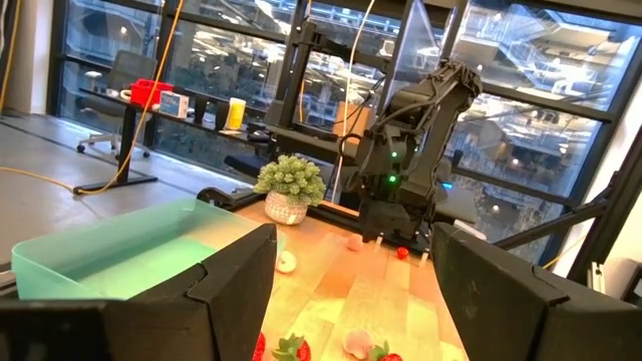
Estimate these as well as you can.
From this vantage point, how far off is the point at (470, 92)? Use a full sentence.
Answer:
The point at (470, 92) appears at a camera distance of 0.68 m.
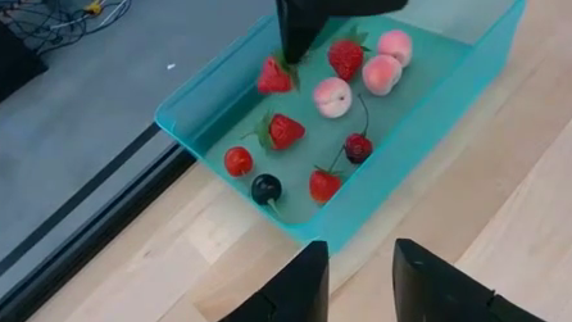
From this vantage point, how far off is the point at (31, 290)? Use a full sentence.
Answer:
The point at (31, 290) appears at a camera distance of 0.35 m.
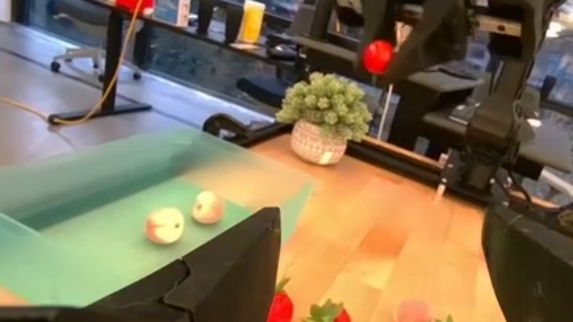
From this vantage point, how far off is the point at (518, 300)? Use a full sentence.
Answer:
The point at (518, 300) appears at a camera distance of 0.08 m.
